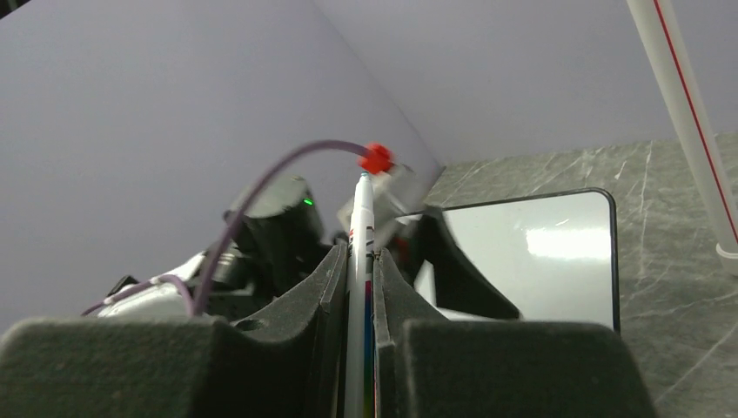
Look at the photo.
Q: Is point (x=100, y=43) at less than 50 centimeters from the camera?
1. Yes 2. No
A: 2
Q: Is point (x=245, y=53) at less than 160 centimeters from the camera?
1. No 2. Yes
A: 2
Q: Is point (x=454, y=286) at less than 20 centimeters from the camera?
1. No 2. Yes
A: 1
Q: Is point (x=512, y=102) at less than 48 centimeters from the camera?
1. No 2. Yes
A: 1
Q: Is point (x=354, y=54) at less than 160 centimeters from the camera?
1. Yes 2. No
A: 1
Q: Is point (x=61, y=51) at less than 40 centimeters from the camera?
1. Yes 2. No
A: 2
